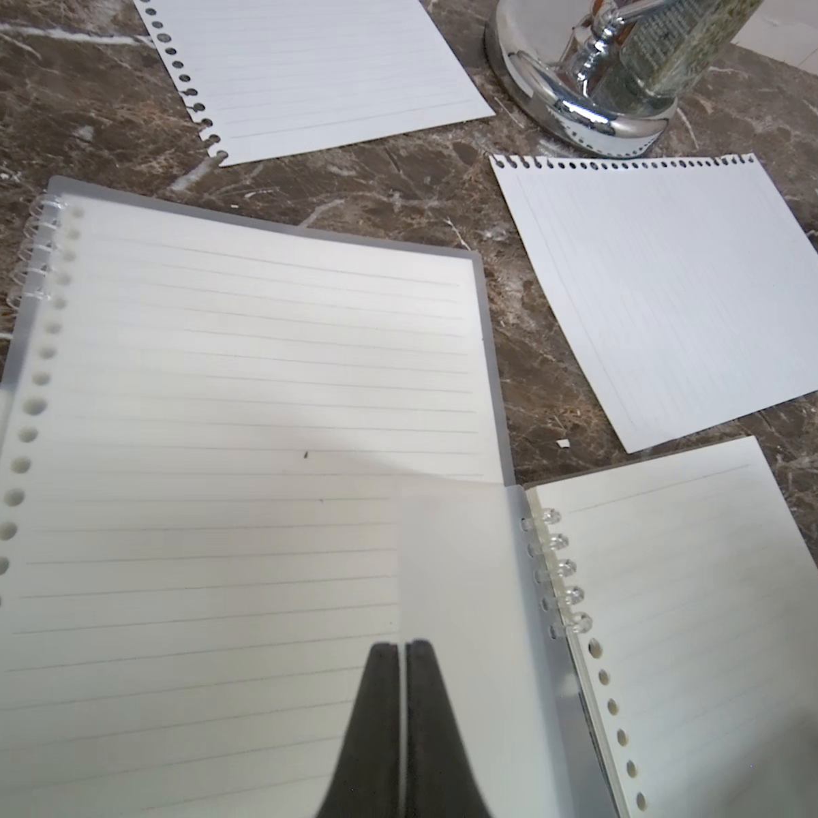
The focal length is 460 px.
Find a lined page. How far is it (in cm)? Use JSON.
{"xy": [313, 75], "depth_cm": 25.8}
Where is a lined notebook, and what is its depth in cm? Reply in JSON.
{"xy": [249, 373], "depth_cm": 18.0}
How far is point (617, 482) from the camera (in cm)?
21.1
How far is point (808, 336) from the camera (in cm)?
29.9
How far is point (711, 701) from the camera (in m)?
0.19
